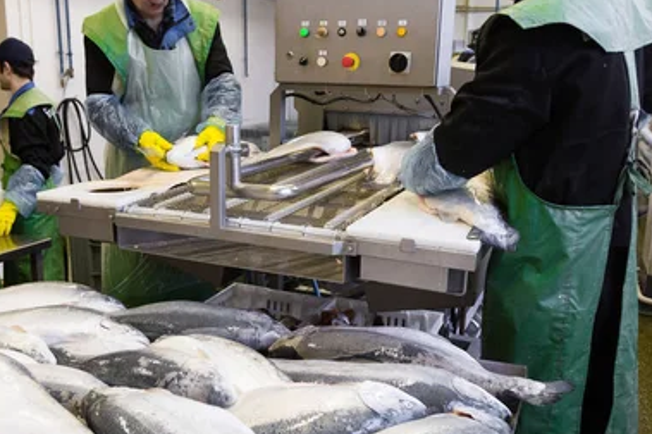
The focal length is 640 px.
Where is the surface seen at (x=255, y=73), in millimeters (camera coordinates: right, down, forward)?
(-950, -1919, 8576)

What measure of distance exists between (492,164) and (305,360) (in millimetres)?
703

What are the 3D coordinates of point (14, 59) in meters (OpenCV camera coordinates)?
(-1.57, -0.79, 3.11)

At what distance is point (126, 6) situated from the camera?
2.51m

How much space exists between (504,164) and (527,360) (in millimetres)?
509

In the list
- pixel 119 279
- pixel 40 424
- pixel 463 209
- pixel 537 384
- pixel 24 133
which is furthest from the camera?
pixel 24 133

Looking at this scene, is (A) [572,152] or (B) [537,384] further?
(A) [572,152]

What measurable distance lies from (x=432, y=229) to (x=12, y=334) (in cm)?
89

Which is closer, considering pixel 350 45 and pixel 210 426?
pixel 210 426

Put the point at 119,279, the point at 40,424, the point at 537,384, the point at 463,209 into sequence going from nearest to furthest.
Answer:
the point at 40,424 → the point at 537,384 → the point at 463,209 → the point at 119,279

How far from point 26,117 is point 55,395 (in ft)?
7.84

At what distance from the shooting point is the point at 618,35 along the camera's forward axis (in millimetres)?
1642

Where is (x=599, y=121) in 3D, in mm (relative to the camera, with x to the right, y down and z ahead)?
(666, -233, 1660)

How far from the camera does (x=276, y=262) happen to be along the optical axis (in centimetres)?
151

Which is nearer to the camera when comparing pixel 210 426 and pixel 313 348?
pixel 210 426

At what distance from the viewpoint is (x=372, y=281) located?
57.2 inches

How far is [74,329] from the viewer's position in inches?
51.7

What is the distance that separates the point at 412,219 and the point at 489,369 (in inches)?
14.5

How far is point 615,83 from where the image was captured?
1649 millimetres

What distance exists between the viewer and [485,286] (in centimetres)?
181

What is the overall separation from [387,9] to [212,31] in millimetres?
740

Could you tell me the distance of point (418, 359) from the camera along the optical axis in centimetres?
130

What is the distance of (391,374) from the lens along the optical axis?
1164mm
